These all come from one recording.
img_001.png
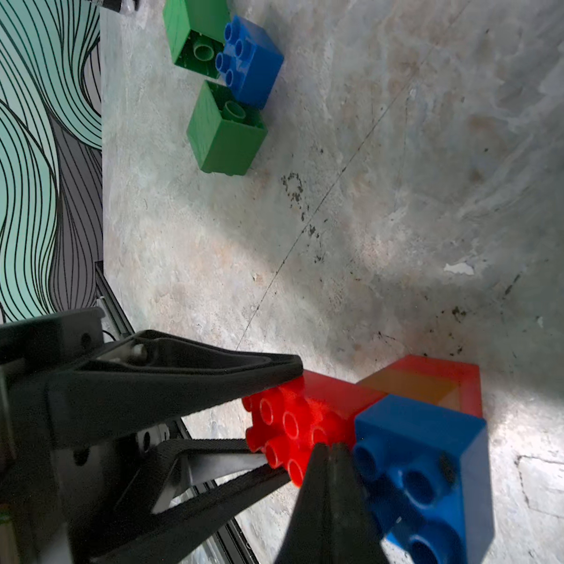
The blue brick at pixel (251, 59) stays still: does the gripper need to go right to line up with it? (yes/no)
no

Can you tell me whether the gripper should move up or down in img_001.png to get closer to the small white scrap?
up

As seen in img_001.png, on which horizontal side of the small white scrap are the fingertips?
left

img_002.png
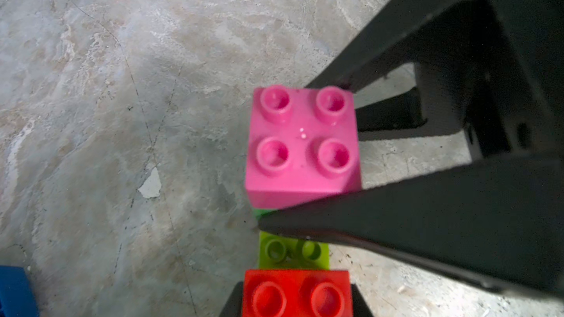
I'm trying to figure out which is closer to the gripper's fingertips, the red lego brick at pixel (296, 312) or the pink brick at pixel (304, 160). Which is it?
the red lego brick

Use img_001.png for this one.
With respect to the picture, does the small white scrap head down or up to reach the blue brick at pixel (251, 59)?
up

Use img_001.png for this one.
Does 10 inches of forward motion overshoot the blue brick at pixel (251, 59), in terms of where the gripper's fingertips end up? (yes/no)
yes

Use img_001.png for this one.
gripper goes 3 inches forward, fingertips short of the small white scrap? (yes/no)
no

